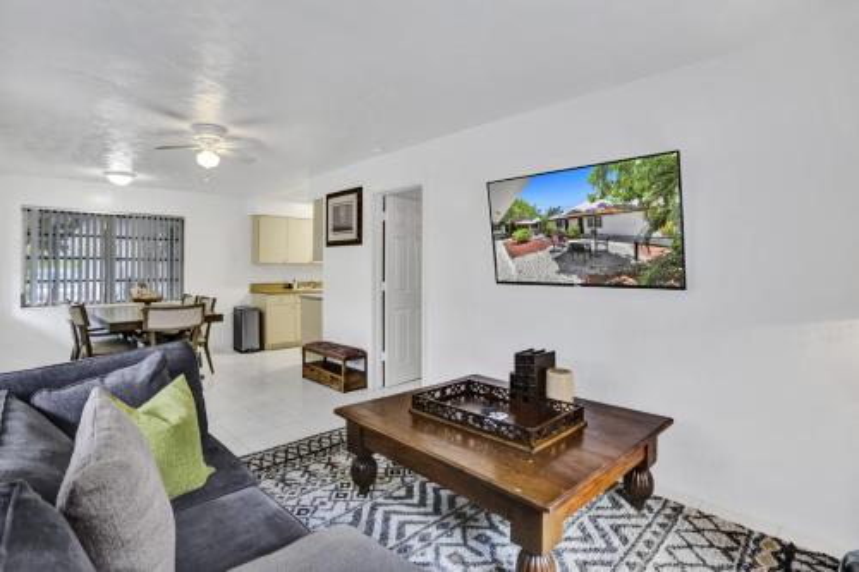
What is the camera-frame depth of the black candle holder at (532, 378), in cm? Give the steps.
Opposite edges: (532, 348), (532, 401)
Real size across the line of sight ≈ 27.0 cm
Size in the image = 401 − 348 = 53 px
Focal length ≈ 460 px
Distance = focal length × real size ÷ size in the image = 460 × 27.0 ÷ 53 = 234.3 cm
